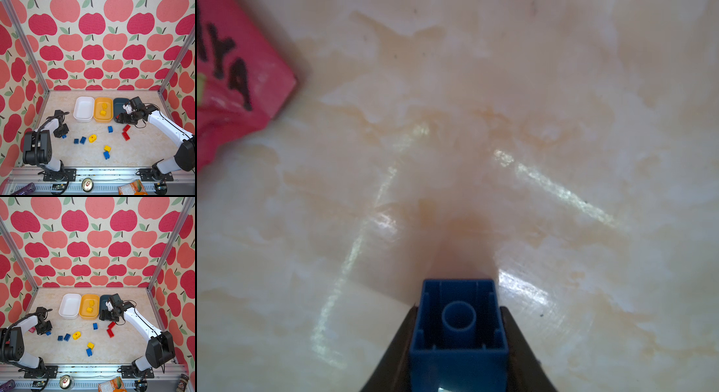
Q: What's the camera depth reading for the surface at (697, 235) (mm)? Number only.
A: 94
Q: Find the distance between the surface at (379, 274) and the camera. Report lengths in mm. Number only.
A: 98
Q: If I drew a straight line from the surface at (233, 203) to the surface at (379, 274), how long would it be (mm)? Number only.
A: 63
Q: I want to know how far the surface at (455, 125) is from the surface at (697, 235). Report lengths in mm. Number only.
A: 112
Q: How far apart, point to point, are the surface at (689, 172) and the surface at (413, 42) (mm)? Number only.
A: 113
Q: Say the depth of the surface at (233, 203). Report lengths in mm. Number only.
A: 86
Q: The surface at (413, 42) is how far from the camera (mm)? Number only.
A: 70
